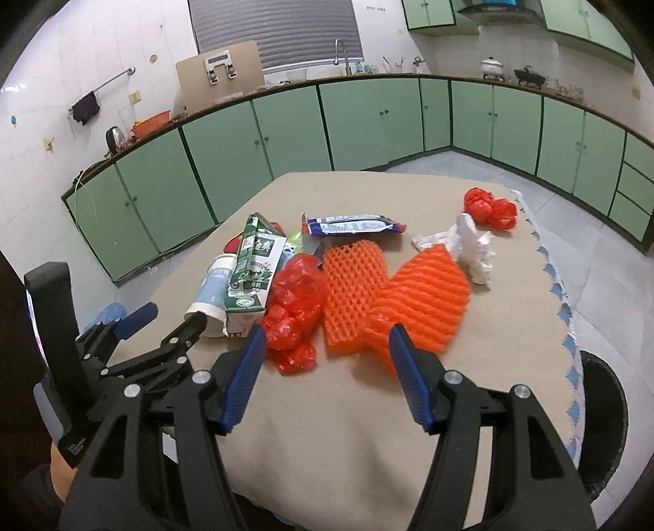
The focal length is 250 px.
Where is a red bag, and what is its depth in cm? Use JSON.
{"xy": [292, 311], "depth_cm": 21.8}
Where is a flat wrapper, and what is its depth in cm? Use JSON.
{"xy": [354, 225], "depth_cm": 32.0}
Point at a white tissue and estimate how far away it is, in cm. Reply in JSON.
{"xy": [470, 249], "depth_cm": 23.5}
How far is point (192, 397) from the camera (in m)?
0.06
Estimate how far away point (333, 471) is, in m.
0.14
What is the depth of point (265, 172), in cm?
146.0
